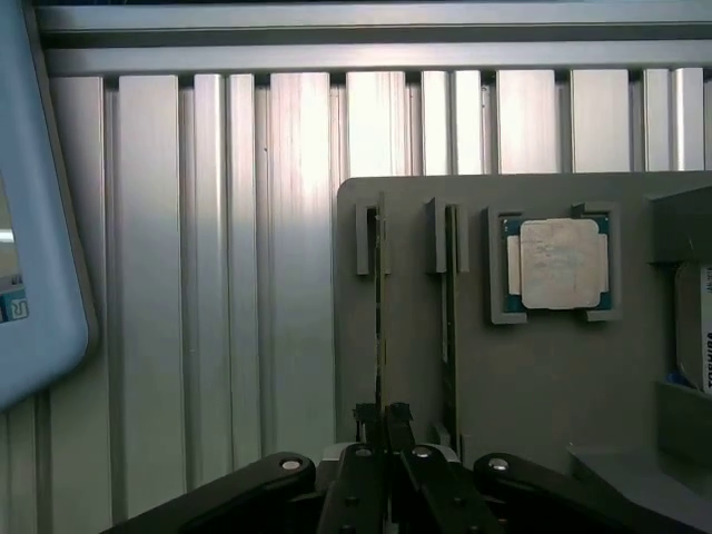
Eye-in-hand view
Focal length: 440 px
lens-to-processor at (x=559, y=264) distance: 210 millimetres
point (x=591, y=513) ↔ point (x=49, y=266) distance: 219 millimetres
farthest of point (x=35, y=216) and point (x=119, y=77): point (x=119, y=77)
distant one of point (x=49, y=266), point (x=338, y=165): point (x=338, y=165)
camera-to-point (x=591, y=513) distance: 81 millimetres
